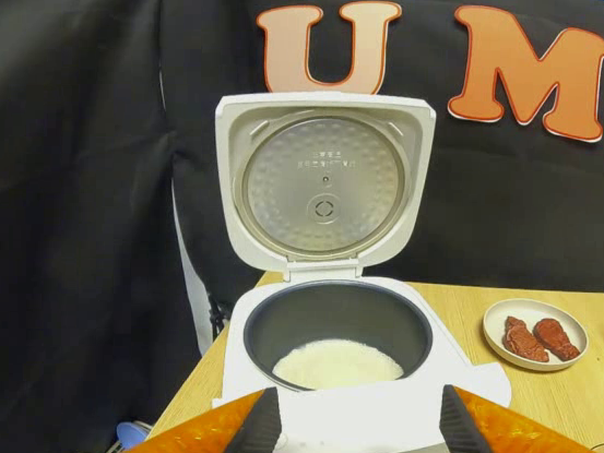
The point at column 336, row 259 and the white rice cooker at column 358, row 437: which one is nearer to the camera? the white rice cooker at column 358, row 437
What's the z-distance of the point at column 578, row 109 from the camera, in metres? 0.536 metres
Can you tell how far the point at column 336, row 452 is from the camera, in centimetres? 17.3 centimetres
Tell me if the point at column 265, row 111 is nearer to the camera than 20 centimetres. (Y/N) N
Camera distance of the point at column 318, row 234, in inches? 16.8 inches
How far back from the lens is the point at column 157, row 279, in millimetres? 923 millimetres
